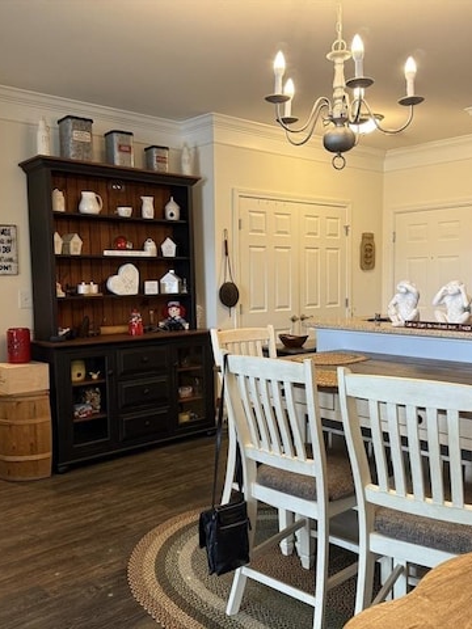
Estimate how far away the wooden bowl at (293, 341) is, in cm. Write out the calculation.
Opposite edges: (278, 336), (307, 338)
Real size ≈ 21.9 cm
Size in the image = √((307 − 278)² + (338 − 336)²) = 29 px
Focal length ≈ 590 px
Distance from the camera = focal length × real size / size in the image = 590 × 21.9 / 29 = 445.6 cm
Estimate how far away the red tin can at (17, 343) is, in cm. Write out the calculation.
Opposite edges: (18, 327), (18, 364)
Real size ≈ 24.8 cm
Size in the image = 364 − 327 = 37 px
Distance from the camera = focal length × real size / size in the image = 590 × 24.8 / 37 = 395.5 cm
